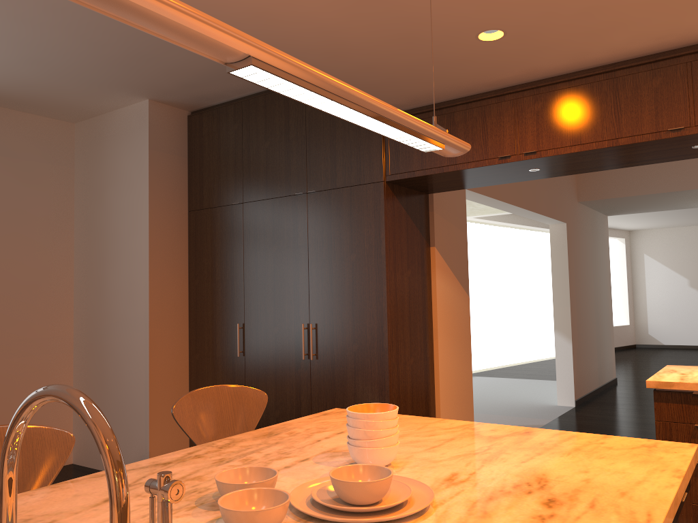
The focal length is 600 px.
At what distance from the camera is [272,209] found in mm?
4552

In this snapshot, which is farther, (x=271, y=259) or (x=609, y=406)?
(x=609, y=406)

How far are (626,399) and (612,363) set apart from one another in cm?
148

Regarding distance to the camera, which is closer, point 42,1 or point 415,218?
point 42,1

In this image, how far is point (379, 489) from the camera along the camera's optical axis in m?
1.24

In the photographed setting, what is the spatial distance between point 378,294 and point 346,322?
1.05 feet

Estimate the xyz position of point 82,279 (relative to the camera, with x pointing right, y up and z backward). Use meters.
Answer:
(-2.31, -0.16, -5.25)

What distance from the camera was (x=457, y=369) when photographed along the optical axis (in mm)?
4669

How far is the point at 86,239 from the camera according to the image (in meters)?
5.24

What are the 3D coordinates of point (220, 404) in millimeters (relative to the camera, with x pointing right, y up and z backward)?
(-472, -525, -2222)

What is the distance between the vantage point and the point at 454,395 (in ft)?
15.1

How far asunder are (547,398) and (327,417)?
646 cm

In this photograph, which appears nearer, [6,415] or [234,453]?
[234,453]

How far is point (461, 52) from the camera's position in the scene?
3.07 metres

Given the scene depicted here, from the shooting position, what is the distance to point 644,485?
4.47 feet

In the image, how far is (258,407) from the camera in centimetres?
231

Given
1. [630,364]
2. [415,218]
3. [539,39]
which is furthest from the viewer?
[630,364]

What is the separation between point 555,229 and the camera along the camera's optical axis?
24.9 feet

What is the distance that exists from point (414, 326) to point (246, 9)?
2434mm

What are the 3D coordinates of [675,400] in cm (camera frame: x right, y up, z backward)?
(161, -68, -298)

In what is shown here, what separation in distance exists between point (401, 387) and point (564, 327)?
4.13 meters

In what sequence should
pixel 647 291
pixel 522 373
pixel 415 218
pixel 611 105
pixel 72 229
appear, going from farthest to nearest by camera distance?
pixel 647 291 → pixel 522 373 → pixel 72 229 → pixel 415 218 → pixel 611 105

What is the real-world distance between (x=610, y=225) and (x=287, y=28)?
13167mm
